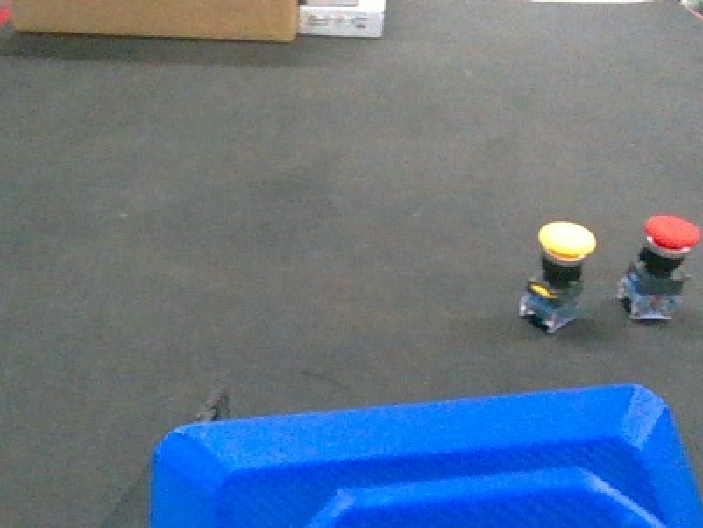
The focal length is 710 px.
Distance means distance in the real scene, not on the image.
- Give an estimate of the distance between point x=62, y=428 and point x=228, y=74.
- I'd say 68.0 cm.
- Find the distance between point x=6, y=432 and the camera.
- Depth: 44.8 cm.
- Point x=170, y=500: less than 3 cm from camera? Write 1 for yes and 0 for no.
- 0
